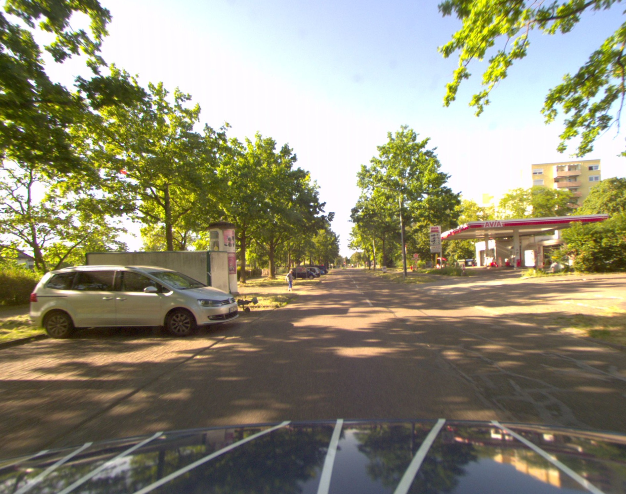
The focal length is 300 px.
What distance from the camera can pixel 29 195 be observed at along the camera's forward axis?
18.2m

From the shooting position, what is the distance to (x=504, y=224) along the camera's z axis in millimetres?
29498

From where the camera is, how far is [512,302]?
10909 mm

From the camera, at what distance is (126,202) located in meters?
16.5

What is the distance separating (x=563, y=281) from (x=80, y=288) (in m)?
22.0

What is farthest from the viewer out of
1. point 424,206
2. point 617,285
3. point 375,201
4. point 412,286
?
point 375,201

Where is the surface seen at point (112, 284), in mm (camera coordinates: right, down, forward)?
(-4706, 930, 7581)

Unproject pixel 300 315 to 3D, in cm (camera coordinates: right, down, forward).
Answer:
(-42, 244, 1055)

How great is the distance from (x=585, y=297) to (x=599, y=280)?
24.8ft

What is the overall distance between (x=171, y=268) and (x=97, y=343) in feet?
10.8

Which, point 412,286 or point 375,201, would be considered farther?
point 375,201

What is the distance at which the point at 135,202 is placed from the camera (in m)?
18.2

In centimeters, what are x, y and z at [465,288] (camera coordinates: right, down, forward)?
(930, 253, 1732)

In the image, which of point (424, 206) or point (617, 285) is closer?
point (617, 285)

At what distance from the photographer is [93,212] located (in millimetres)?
15361

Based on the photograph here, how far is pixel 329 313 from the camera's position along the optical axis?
34.9ft

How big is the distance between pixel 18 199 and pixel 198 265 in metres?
15.0

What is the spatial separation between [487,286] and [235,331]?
15.6 meters

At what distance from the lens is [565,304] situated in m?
9.56

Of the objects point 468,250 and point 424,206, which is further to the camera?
point 468,250

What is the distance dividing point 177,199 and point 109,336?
11.4m

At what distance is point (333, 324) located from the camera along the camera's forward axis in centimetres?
858

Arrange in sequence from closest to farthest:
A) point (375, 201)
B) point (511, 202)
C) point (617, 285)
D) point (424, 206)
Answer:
1. point (617, 285)
2. point (424, 206)
3. point (375, 201)
4. point (511, 202)
